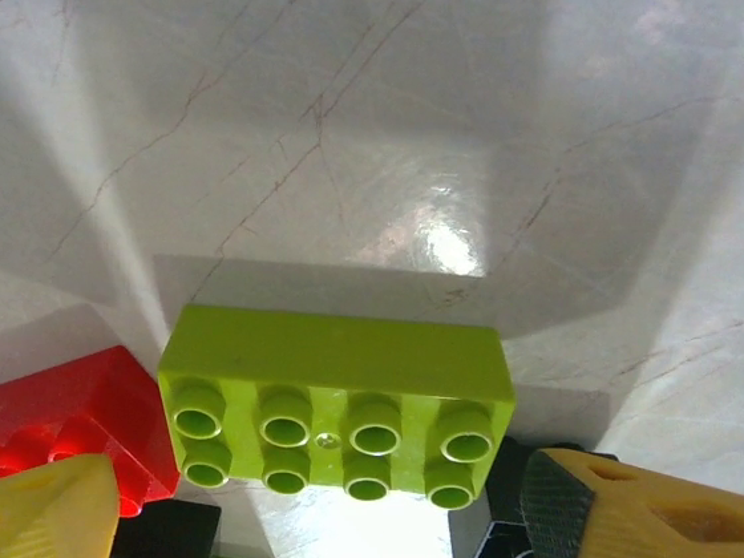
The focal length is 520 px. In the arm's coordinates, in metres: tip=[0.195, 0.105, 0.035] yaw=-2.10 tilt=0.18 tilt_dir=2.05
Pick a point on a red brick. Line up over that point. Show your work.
Red brick: at (28, 443)
Going straight down, the gripper lands at: (324, 441)
Error right in the image ~ -0.062 m
Error up in the image ~ -0.006 m
Image right, in the arm's axes = (cos(yaw), sin(yaw)) = (cos(-2.10), sin(-2.10)) = (-0.505, -0.863)
Image up, in the arm's axes = (-sin(yaw), cos(yaw)) = (0.863, -0.505)
Move = error right * image right + error up * image up = -0.062 * (-0.505, -0.863) + (-0.006) * (0.863, -0.505) = (0.026, 0.057) m
Goal = tip + move = (0.195, 0.105) + (0.026, 0.057) = (0.221, 0.162) m
Distance to move = sqrt(0.026**2 + 0.057**2) = 0.063 m
Lined up before the move (within 0.02 m)? 0.063 >= 0.02, so no
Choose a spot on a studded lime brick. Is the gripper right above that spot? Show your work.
Studded lime brick: at (339, 408)
Going straight down, the gripper lands at: (324, 441)
Error right in the image ~ 0.003 m
Error up in the image ~ 0.010 m
Image right, in the arm's axes = (cos(yaw), sin(yaw)) = (cos(-2.10), sin(-2.10)) = (-0.505, -0.863)
Image up, in the arm's axes = (-sin(yaw), cos(yaw)) = (0.863, -0.505)
Move = error right * image right + error up * image up = 0.003 * (-0.505, -0.863) + 0.010 * (0.863, -0.505) = (0.007, -0.008) m
Goal = tip + move = (0.195, 0.105) + (0.007, -0.008) = (0.202, 0.097) m
Distance to move = sqrt(0.007**2 + (-0.008)**2) = 0.011 m
Lined up (within 0.02 m)? 0.011 < 0.02, so yes
